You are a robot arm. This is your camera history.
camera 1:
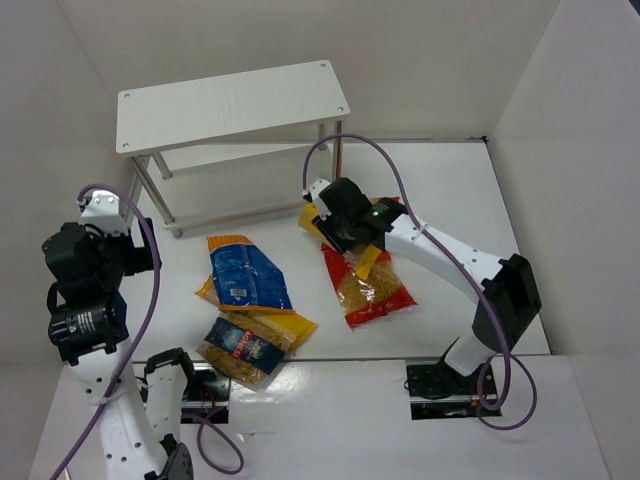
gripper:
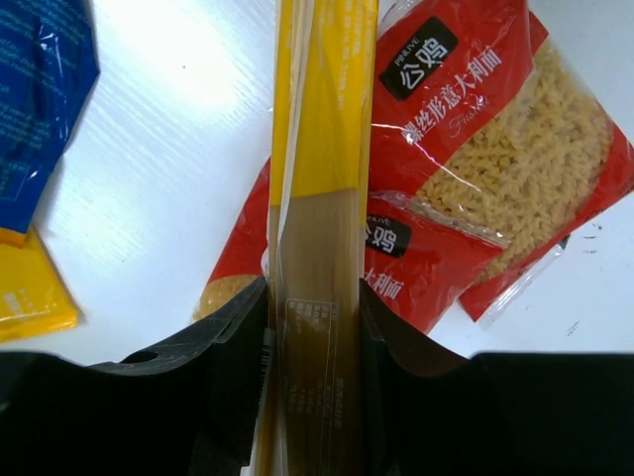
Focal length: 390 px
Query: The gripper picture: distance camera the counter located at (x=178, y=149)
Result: 26.4 cm.
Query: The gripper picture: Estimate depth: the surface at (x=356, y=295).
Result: 12.8 cm.
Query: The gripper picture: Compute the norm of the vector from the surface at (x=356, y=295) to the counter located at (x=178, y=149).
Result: 19.2 cm.
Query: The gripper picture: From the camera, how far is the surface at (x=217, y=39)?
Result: 25.2 cm.
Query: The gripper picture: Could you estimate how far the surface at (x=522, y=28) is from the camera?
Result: 24.1 cm.
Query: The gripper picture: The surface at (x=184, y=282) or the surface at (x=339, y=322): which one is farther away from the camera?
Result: The surface at (x=184, y=282).
